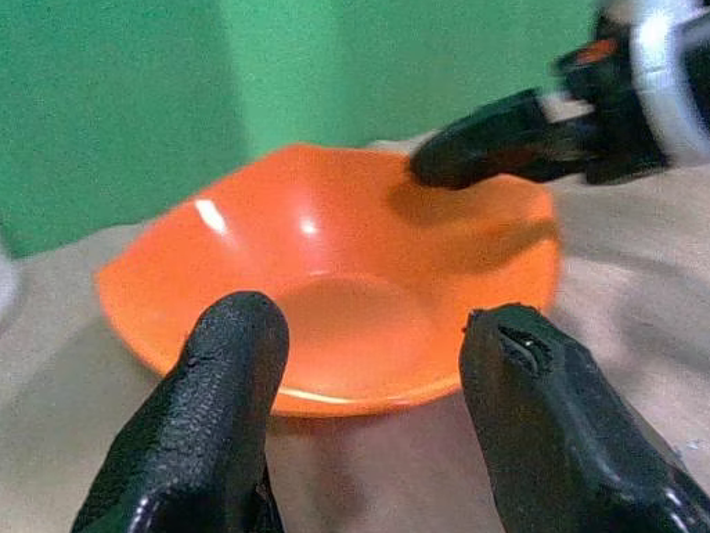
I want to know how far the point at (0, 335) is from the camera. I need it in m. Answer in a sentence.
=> In this image, the depth of the point at (0, 335) is roughly 0.313 m.
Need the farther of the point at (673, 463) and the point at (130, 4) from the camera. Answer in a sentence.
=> For the point at (673, 463) versus the point at (130, 4), the deeper object is the point at (130, 4).
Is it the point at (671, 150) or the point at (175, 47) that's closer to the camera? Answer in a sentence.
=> In this photo, of the point at (671, 150) and the point at (175, 47), the one closer to the camera is the point at (671, 150).
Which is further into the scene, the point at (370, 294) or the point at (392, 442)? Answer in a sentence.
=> In terms of distance to the camera, between the point at (370, 294) and the point at (392, 442) the larger belongs to the point at (370, 294).
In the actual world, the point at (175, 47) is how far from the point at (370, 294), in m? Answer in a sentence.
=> The distance of the point at (175, 47) from the point at (370, 294) is about 0.204 m.
